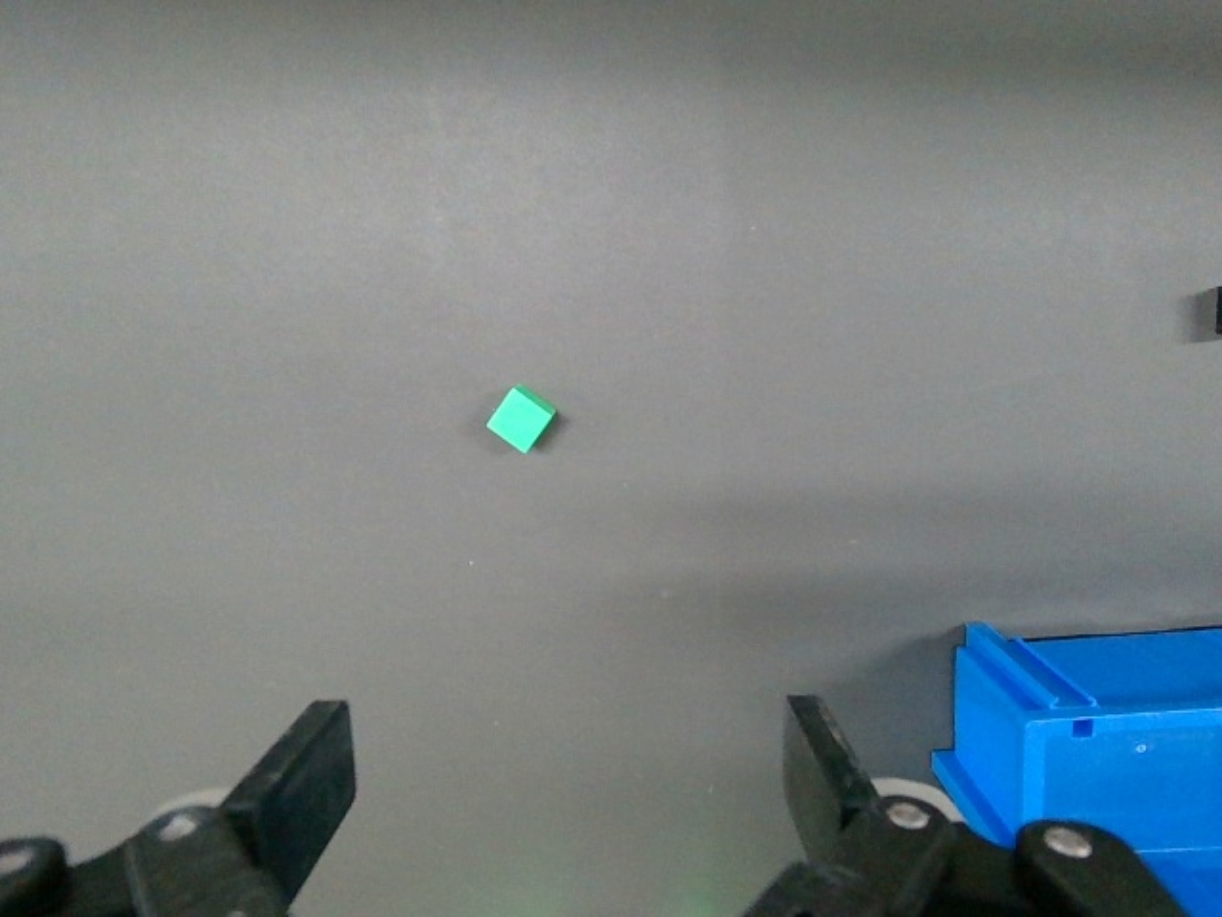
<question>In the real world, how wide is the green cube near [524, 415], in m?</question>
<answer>0.04 m.</answer>
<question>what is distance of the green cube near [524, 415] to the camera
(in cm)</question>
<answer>54 cm.</answer>
